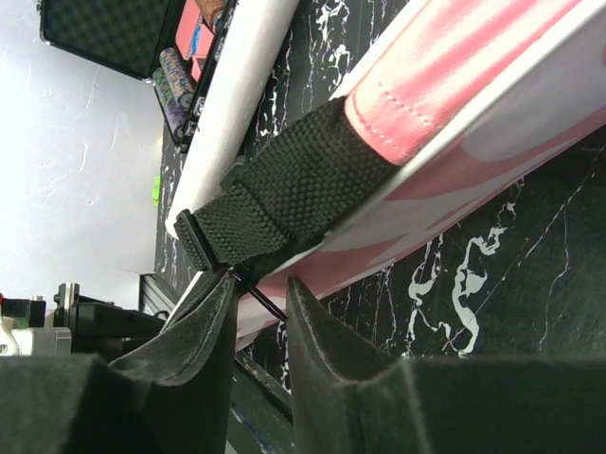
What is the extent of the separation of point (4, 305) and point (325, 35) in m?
0.385

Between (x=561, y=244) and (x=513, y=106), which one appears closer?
(x=513, y=106)

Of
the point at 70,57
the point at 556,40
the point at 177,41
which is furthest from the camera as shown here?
the point at 70,57

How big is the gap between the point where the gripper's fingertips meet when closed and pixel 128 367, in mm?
81

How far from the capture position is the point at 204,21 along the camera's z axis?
0.613 meters

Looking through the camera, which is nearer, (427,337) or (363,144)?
(363,144)

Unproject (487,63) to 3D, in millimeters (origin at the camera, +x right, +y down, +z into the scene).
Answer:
(42, -37, 97)

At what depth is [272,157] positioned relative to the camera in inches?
4.77

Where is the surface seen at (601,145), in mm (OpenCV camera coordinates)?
(171, -47, 250)

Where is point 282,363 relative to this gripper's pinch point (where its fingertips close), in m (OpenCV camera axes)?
(-0.011, 0.146, 0.349)

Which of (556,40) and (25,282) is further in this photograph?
(25,282)

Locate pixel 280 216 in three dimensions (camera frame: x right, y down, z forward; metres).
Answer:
(-0.007, -0.003, 0.124)

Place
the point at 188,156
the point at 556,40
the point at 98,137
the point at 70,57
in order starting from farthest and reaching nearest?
the point at 98,137, the point at 70,57, the point at 188,156, the point at 556,40

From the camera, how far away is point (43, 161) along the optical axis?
2.508 ft

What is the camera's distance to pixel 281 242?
12.8 cm

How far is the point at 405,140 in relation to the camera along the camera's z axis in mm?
108

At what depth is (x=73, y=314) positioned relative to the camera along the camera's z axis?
0.276 m

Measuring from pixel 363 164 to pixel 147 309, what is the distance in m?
0.937

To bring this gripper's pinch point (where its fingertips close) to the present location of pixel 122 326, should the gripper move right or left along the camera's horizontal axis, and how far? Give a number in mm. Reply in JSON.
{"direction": "left", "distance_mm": 126}

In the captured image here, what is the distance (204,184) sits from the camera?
0.579m

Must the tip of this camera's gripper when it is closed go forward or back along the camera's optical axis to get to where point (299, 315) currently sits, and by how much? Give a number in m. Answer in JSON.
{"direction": "back", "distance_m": 0.039}

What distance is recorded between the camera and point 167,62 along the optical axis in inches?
27.36

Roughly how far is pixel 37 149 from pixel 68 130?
7.0 centimetres

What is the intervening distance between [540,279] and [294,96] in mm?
323

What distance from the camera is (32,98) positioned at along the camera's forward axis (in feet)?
2.402

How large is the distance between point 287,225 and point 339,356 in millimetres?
55

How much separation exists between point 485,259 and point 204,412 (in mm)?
268
